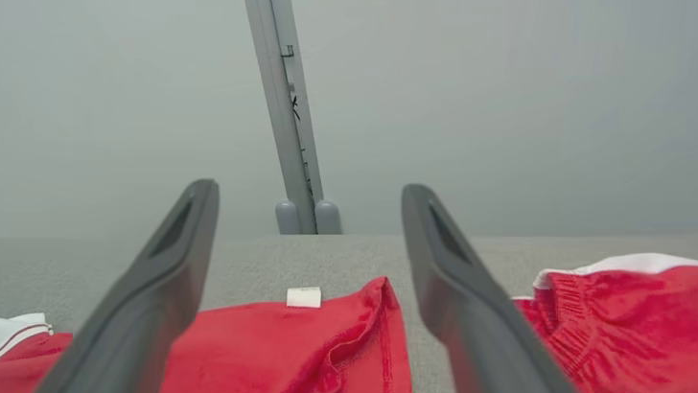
<question>So how far away from us is the spot at (171, 300) in this picture?
[a] 7.9 cm [b] 11.6 cm [c] 17.1 cm [d] 25.2 cm</question>
<answer>[a]</answer>
<question>Which of the spot at (406, 33) or the spot at (295, 181) is the shorter distance from the camera?
[a] the spot at (406, 33) [b] the spot at (295, 181)</question>
<answer>[a]</answer>
<question>camera to the spot at (632, 324) distance pls
[a] 279.6 cm [b] 58.4 cm [c] 26.7 cm [d] 127.8 cm</question>
<answer>[c]</answer>
